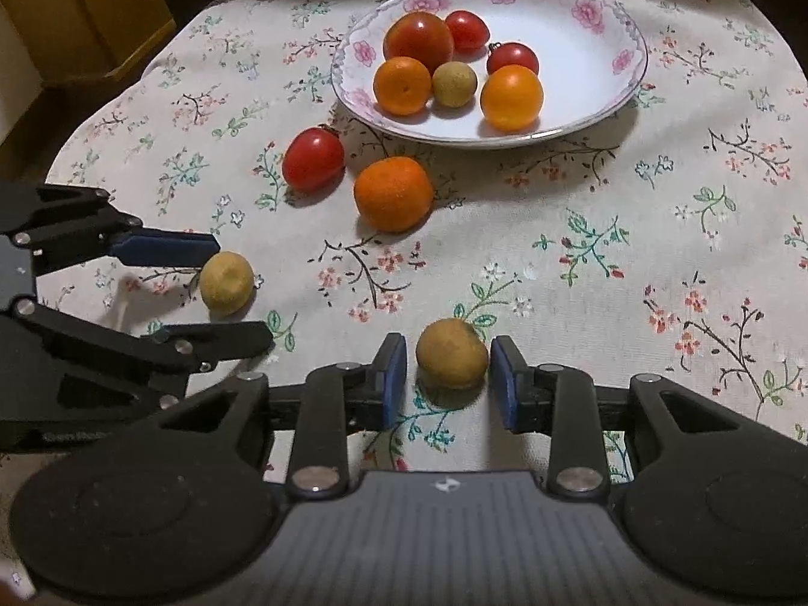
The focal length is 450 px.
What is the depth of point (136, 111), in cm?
31.4
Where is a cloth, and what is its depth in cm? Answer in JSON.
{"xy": [681, 238], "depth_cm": 18.9}
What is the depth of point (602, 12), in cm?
25.4
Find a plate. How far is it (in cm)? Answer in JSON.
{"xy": [591, 50], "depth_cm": 25.7}
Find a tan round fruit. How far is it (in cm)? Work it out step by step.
Location: (450, 354)
Endpoints: (452, 318), (452, 389)
Size in the image = 389 - 318 = 71 px
Actual size: about 2.4 cm
Distance = focal length * actual size / size in the image = 450 * 2.4 / 71 = 15.2 cm
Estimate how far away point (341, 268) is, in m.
0.206
